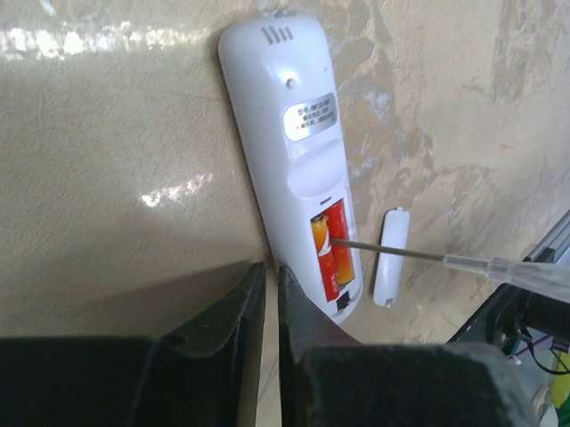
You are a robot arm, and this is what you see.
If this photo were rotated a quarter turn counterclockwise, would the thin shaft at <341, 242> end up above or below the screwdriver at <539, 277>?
Below.

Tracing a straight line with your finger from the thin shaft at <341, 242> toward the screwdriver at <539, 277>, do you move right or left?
Right.

